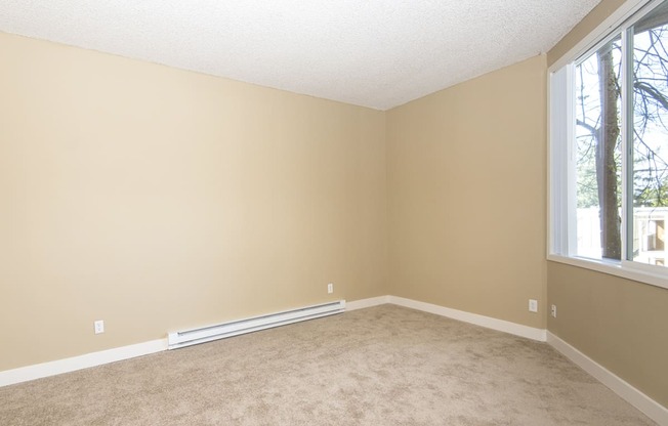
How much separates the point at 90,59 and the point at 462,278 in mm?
4134

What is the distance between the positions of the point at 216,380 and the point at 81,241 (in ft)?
5.27

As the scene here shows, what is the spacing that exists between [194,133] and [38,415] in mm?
2448

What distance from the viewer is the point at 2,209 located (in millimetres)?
2713

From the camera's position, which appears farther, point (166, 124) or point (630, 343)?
point (166, 124)

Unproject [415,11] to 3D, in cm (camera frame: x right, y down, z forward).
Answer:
(57, -141, 256)

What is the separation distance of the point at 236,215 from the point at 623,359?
11.0ft

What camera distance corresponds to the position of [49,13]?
8.25ft

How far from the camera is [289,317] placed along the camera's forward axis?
4.03 metres

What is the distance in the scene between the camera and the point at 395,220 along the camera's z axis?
4891mm

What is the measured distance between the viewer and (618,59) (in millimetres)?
2592

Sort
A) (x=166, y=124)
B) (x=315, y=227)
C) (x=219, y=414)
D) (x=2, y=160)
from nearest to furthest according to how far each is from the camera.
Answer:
1. (x=219, y=414)
2. (x=2, y=160)
3. (x=166, y=124)
4. (x=315, y=227)

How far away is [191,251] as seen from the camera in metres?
3.53

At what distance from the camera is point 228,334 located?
362cm

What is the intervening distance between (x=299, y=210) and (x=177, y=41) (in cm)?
208

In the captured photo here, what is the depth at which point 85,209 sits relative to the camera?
3025 mm

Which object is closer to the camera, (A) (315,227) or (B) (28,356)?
(B) (28,356)

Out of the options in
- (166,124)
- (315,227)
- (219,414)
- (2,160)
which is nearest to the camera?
(219,414)

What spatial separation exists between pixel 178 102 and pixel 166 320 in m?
2.04

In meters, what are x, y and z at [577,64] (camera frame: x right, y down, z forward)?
(2.03, -1.24, 3.04)

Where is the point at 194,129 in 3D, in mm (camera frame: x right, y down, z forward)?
(-1360, -812, 3545)

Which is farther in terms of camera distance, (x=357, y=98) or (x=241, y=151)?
(x=357, y=98)

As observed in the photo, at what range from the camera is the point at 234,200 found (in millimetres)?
3785
